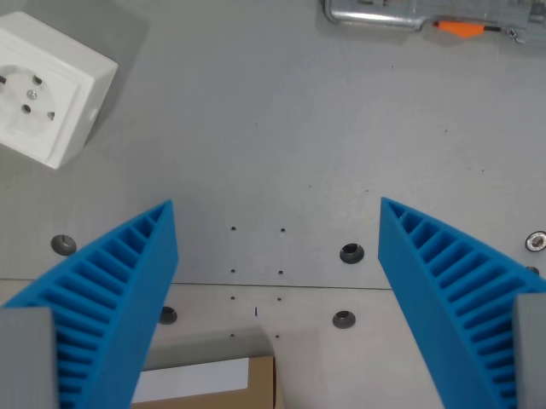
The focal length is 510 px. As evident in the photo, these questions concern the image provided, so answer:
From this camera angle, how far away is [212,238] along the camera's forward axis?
37.6 cm

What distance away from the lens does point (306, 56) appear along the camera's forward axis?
32.1cm

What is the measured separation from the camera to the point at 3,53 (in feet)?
0.893

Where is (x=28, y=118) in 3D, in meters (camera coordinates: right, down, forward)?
(-0.142, -0.053, 0.300)

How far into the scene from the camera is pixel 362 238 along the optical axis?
0.377 m

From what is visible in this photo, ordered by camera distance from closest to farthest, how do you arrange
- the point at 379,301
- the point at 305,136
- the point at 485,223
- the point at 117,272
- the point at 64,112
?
the point at 117,272 → the point at 64,112 → the point at 305,136 → the point at 485,223 → the point at 379,301

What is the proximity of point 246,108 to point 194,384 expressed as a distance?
21.7cm

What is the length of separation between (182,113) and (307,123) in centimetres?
8.2

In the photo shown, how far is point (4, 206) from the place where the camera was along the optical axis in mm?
363

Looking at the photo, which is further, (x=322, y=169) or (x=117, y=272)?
(x=322, y=169)

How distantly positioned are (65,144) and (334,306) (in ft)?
0.747

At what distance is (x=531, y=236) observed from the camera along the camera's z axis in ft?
1.243

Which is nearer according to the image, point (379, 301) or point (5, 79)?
point (5, 79)

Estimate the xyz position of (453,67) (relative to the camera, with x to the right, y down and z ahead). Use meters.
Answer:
(0.111, -0.089, 0.325)

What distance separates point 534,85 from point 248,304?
0.251 metres

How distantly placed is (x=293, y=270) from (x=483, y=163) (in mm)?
153

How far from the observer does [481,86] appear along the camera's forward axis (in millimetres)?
331

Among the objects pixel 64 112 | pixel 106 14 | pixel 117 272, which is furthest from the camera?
pixel 106 14

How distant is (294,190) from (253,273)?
74 millimetres

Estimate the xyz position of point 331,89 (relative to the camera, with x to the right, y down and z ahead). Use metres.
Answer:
(0.035, -0.077, 0.330)

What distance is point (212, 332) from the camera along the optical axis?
412 mm

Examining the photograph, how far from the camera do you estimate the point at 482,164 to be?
0.354 metres

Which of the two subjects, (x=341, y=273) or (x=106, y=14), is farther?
(x=341, y=273)
